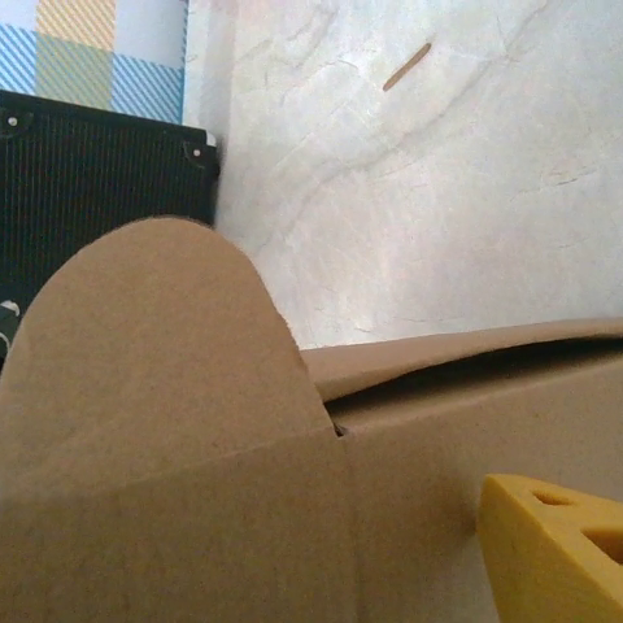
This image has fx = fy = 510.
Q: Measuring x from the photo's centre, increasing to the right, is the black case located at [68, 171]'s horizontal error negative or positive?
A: negative
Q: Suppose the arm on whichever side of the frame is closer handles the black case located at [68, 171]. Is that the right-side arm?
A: no
